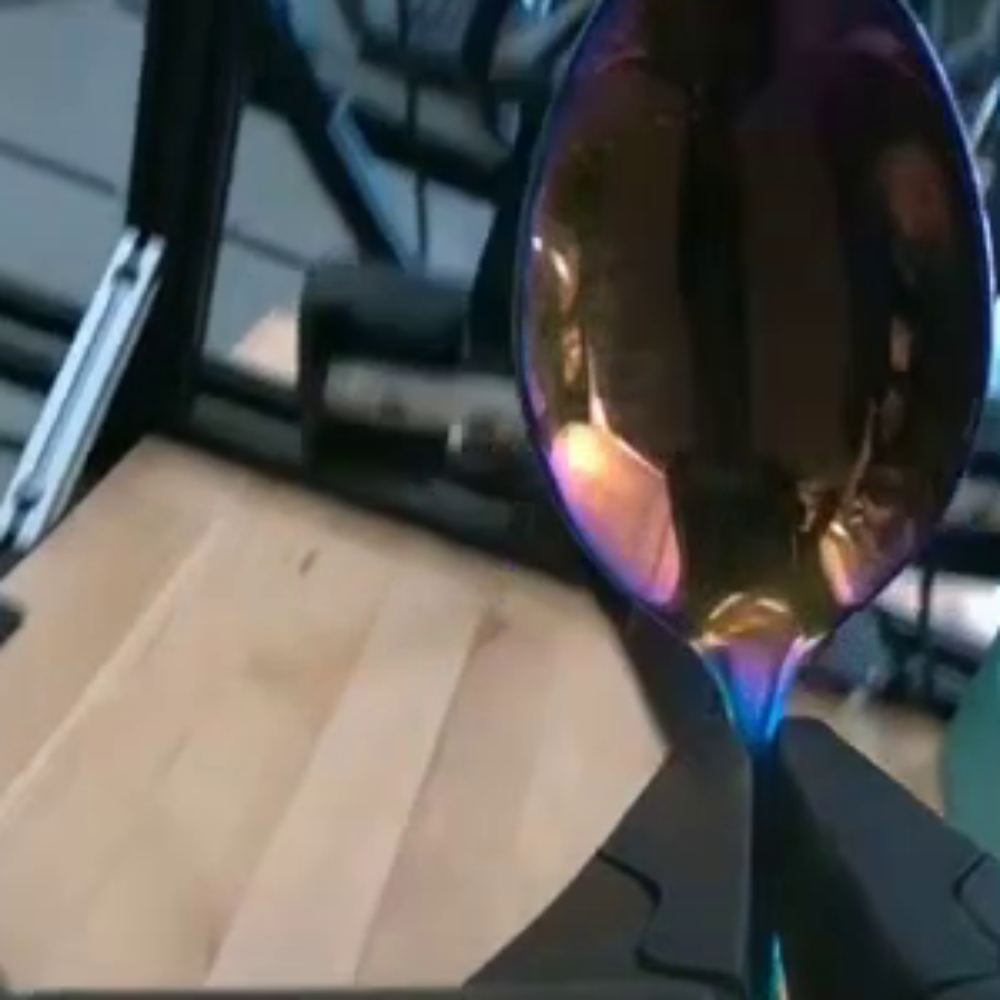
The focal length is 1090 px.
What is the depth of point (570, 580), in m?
0.609
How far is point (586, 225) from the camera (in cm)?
10.5
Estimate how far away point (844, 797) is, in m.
0.085
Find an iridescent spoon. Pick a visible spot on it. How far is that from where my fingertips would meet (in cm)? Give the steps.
Where the fingertips would meet: pixel (772, 761), depth: about 10.9 cm
Iridescent spoon: pixel (754, 235), depth: about 10.8 cm
Ahead = object depth - fingertip depth = 10.8 - 10.9 = -0.1 cm
Right of the fingertips: about -0.2 cm
Down from the fingertips: about -5.2 cm
Straight-line distance = sqrt(ahead^2 + right^2 + down^2) = sqrt((-0.1)^2 + (-0.2)^2 + (-5.2)^2) = 5.2 cm
